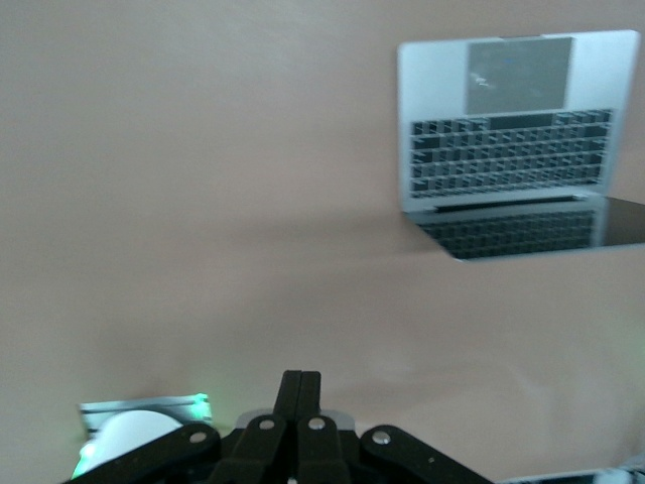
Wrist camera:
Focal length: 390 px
Input: distance camera the laptop
(in centimetres)
Output: 50.7 cm
Input: narrower than 20 cm, the laptop? (yes/no)
Output: no
